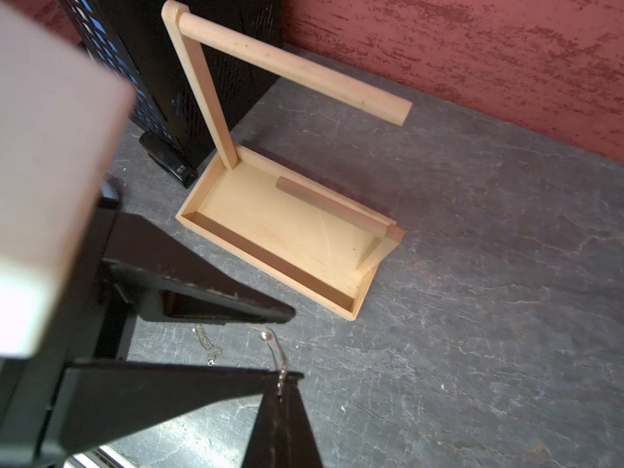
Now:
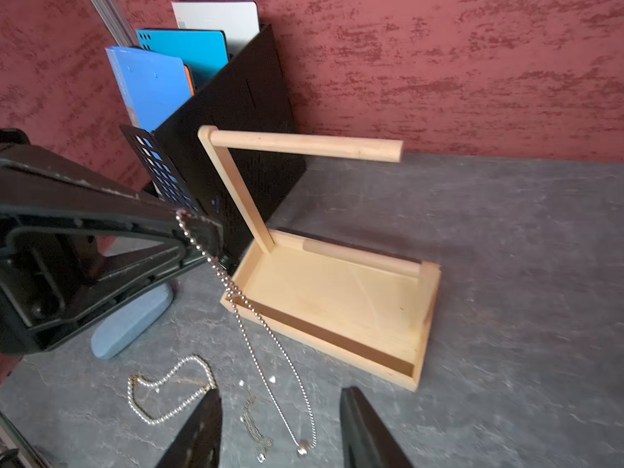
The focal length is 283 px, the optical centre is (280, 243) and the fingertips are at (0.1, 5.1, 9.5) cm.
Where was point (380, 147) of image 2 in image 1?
[387, 104]
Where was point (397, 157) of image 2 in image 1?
[398, 121]
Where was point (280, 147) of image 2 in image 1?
[271, 66]
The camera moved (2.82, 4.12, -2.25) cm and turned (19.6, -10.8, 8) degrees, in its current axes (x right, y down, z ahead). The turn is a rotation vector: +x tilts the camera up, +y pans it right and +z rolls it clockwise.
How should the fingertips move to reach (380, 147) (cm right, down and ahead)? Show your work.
Match in image 1: (387, 104)
Lens distortion: small
Corrected for the turn = (387, 104) rotated by (-19.6, 10.8, -8) degrees = (423, 188)
Parallax in x = 423 − 380 = 43 px
Pixels from centre = 423 − 280 = 143 px
Depth = (focal length × move right − pixels from centre × move ahead) ÷ parallax = (283 × 2.82 − 143 × (-2.25)) ÷ 43 = (798.06 − (-321.75)) ÷ 43 = 1119.81 ÷ 43 = 26.0 cm
Right of the camera ≈ 9.2 cm
Down from the camera ≈ -8.2 cm
Offset = (right, down, depth) − fingertips = (9.2, -8.2, 26.0) − (0.1, 5.1, 9.5) = (9.1, -13.3, 16.5) cm
Would the fingertips close on that exact spot? no
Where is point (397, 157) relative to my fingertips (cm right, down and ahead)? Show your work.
Match in image 1: (398, 121)
Lens distortion: small
Corrected for the turn = (398, 121) rotated by (-19.6, 10.8, -8) degrees = (439, 200)
Parallax in y = 200 − 157 = 43 px
Pixels from centre = 200 − 243 = -43 px
Depth = (focal length × move down − pixels from centre × move ahead) ÷ parallax = (283 × 4.12 − (-43) × (-2.25)) ÷ 43 = (1165.96 − 96.75) ÷ 43 = 1069.21 ÷ 43 = 24.9 cm
Right of the camera ≈ 10.3 cm
Down from the camera ≈ -7.0 cm
Offset = (right, down, depth) − fingertips = (10.3, -7.0, 24.9) − (0.1, 5.1, 9.5) = (10.2, -12.1, 15.4) cm
Would the fingertips close on that exact spot? no
